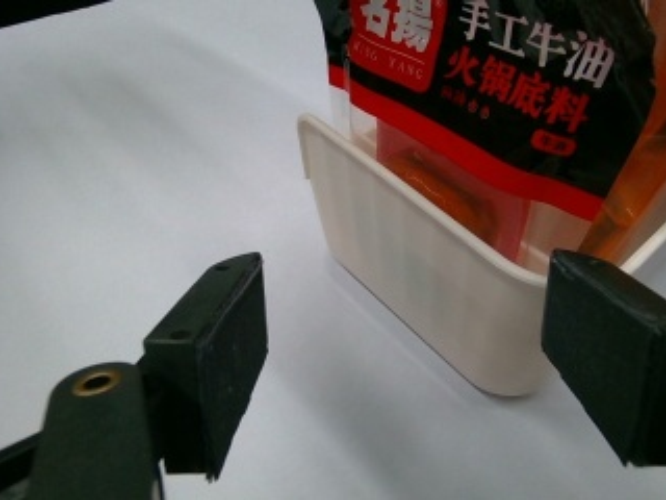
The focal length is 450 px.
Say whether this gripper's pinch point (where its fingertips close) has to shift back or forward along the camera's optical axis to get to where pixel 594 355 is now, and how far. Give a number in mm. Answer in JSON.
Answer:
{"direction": "back", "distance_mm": 33}

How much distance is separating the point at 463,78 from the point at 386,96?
3.4 cm

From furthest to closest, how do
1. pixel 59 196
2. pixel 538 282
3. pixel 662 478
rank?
pixel 59 196 → pixel 662 478 → pixel 538 282

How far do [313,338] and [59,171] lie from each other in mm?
231

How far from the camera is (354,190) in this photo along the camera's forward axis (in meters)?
0.170

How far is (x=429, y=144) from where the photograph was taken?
15.2 centimetres

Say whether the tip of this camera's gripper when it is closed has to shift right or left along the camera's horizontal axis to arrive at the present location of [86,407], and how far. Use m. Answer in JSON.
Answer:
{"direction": "left", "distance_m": 0.049}

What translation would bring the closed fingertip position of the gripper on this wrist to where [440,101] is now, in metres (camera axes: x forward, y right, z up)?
(0.030, 0.017, 0.054)

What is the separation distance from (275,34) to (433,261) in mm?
390

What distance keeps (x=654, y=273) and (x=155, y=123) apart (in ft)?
1.142

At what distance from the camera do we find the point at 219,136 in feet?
1.110

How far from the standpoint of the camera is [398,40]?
144 mm

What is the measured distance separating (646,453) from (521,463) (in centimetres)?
11.1

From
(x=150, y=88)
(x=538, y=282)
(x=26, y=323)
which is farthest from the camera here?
(x=150, y=88)

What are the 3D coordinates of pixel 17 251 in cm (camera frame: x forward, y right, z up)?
(27.5, -18.1, -0.1)

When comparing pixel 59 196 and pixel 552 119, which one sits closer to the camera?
pixel 552 119

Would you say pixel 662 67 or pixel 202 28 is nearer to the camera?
pixel 662 67

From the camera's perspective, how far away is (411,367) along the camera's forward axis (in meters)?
0.197

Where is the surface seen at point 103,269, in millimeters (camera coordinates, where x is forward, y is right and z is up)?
(257, -125, -11)

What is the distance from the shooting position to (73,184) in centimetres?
31.3

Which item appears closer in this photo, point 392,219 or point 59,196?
point 392,219

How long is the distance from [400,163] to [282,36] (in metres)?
0.341

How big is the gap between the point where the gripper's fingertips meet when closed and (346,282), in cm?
12.3

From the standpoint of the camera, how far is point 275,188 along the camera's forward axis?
11.47 inches

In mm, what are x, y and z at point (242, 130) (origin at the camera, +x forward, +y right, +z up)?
(342, -66, 89)

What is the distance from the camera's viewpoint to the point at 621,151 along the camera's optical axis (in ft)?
0.355

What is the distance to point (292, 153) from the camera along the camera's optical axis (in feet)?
1.036
